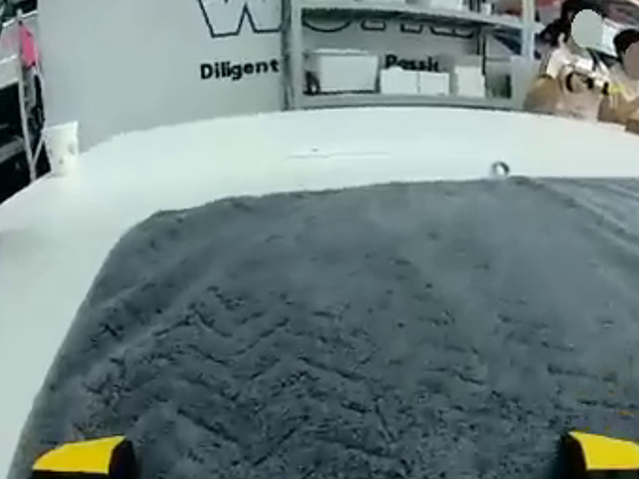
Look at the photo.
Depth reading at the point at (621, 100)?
roughly 138.6 centimetres
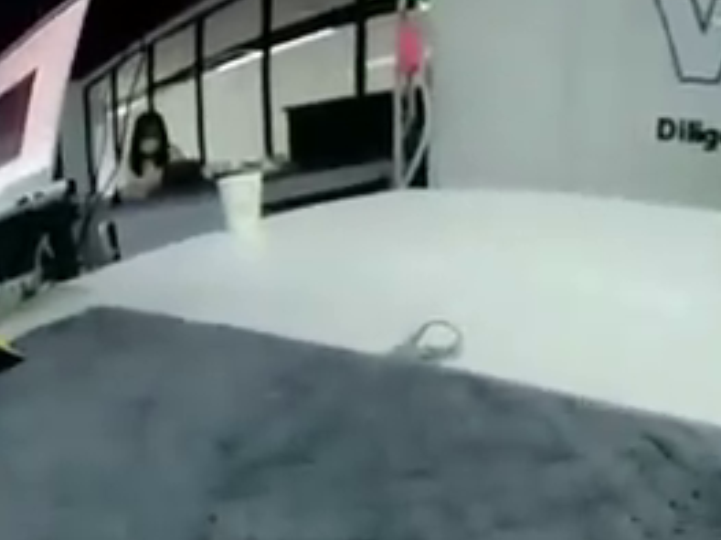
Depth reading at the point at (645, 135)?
roughly 239.5 centimetres
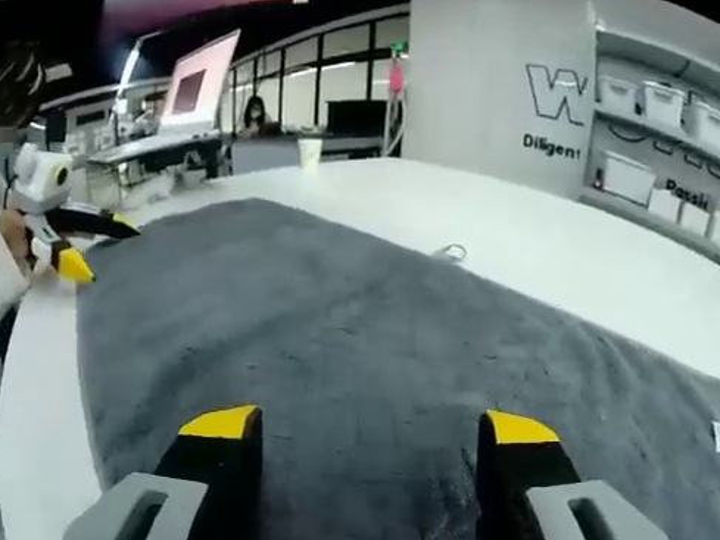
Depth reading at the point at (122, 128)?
roughly 319.9 centimetres
